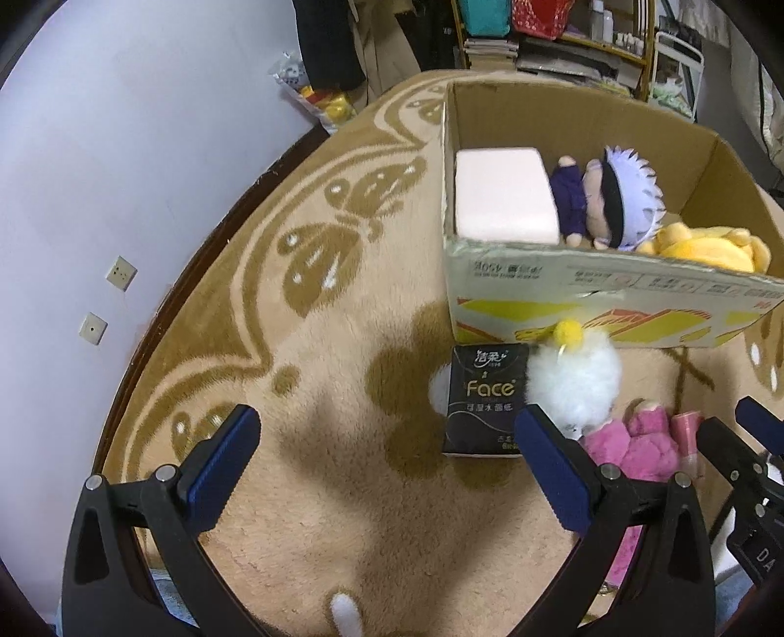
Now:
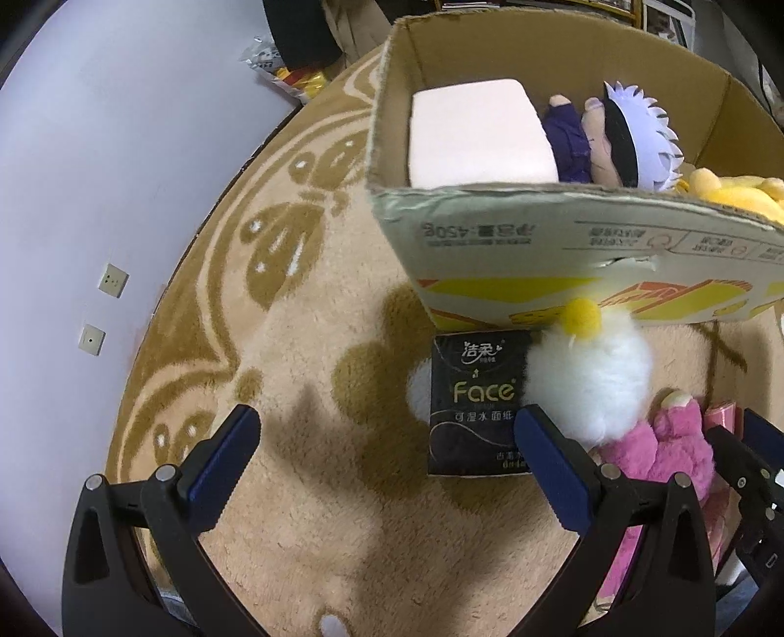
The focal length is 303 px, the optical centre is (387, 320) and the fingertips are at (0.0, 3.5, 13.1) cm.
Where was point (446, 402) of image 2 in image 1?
[461, 396]
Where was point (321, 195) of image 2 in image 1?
[355, 220]
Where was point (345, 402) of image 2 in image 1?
[378, 396]
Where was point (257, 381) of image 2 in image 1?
[295, 377]
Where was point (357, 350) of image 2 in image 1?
[388, 354]
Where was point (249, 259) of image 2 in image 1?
[286, 270]
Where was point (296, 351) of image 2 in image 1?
[333, 353]
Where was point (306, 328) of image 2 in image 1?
[343, 334]
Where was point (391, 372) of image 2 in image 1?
[417, 373]
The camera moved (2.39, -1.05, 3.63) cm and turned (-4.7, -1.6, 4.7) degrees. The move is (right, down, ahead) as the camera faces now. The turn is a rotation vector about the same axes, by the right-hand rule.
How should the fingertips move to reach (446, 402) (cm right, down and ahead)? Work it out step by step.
Same point in image 1: (461, 396)
Lens distortion: small
Without the rotation = (461, 396) rotated by (4.7, 1.6, -4.7) degrees = (474, 364)
Parallax in y = 364 - 402 = -38 px
Pixels from centre = 364 - 320 = 44 px
Depth = (focal length × move down - pixels from centre × move ahead) / parallax = (303 × (-1.05) - 44 × 3.63) / (-38) = (-318.15 - 159.72) / (-38) = -477.87 / (-38) = 12.6 cm
Right of the camera ≈ 2.6 cm
Down from the camera ≈ 3.6 cm
Offset = (right, down, depth) - fingertips = (2.6, 3.6, 12.6) - (0.0, 3.5, 13.1) = (2.6, 0.1, -0.5) cm
Would the fingertips close on that exact spot? maybe
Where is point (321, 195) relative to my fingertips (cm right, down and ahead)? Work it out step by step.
Same point in image 1: (355, 220)
Lens distortion: too large to triangulate
Estimated depth ≈ 22.8 cm
Right of the camera ≈ -5.4 cm
Down from the camera ≈ -10.2 cm
Offset = (right, down, depth) - fingertips = (-5.4, -10.2, 22.8) - (0.0, 3.5, 13.1) = (-5.4, -13.7, 9.7) cm
Would the fingertips close on that exact spot? no
